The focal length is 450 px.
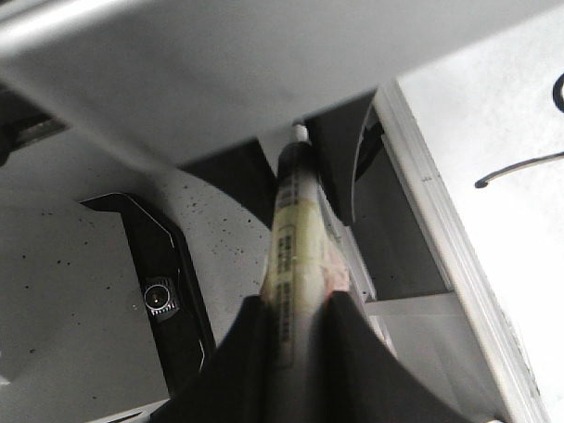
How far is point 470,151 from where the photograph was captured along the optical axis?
0.859 feet

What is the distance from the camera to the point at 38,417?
1.755ft

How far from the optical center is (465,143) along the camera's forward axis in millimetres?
263

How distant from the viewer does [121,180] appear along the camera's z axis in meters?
1.125

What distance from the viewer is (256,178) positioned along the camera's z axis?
13.6cm

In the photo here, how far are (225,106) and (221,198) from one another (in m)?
1.079

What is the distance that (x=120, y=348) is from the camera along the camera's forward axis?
733 mm

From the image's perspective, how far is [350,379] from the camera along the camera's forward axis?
0.249 ft

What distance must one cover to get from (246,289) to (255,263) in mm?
65

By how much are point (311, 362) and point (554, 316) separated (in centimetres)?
20.4

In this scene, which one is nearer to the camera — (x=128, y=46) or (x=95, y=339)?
(x=128, y=46)

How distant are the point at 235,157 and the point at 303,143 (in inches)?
1.45

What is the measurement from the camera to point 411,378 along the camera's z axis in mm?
76

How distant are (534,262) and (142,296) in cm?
75.9

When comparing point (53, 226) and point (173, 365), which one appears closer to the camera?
point (53, 226)

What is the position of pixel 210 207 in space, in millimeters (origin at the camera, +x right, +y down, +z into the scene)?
(-177, -10, 1121)

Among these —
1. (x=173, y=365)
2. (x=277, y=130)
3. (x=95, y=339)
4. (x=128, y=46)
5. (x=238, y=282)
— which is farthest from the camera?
(x=238, y=282)

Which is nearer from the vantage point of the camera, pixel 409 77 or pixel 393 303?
pixel 409 77

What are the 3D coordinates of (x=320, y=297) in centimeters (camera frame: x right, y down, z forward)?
(0.9, 2.0, 10.7)

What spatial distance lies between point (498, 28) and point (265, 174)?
0.090 m

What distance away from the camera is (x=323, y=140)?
13.2cm

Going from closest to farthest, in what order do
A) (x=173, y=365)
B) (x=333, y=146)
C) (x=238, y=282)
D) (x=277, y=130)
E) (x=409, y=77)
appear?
(x=333, y=146) → (x=277, y=130) → (x=409, y=77) → (x=173, y=365) → (x=238, y=282)

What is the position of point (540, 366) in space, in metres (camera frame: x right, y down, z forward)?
(0.141, 0.084, 0.248)
